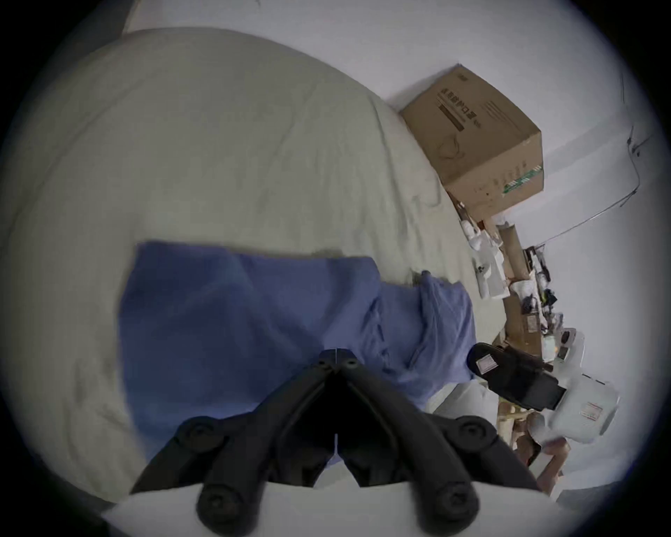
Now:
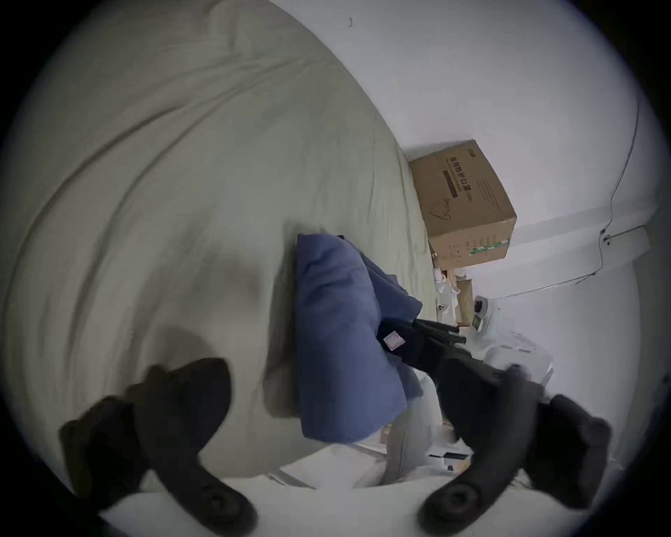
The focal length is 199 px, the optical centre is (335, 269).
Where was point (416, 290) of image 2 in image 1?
[420, 257]
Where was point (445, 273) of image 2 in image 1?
[480, 224]
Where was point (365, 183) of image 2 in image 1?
[261, 128]
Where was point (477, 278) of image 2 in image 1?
[519, 222]
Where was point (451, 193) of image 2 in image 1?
[455, 127]
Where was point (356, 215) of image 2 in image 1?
[215, 174]
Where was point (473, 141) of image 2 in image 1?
[459, 65]
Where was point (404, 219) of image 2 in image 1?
[380, 162]
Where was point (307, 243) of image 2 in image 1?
moved
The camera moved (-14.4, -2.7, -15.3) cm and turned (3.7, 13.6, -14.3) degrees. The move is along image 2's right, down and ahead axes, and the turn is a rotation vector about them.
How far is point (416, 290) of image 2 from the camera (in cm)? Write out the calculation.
Match in image 1: (420, 257)
Lens distortion: small
With the camera's turn undone = (420, 257) rotated by (-3.7, -13.6, 14.3) degrees = (368, 284)
Parallax in x = 368 - 416 = -48 px
Pixels from centre = 368 - 335 = 33 px
Depth = (focal length * move right - pixels from centre * move ahead) / parallax = (199 * (-14.4) - 33 * (-15.3)) / (-48) = (-2865.6 - (-504.9)) / (-48) = -2360.7 / (-48) = 49.2 cm
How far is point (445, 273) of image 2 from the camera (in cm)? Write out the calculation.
Match in image 1: (480, 224)
Lens distortion: too large to triangulate
Depth by eye ~ 132.4 cm
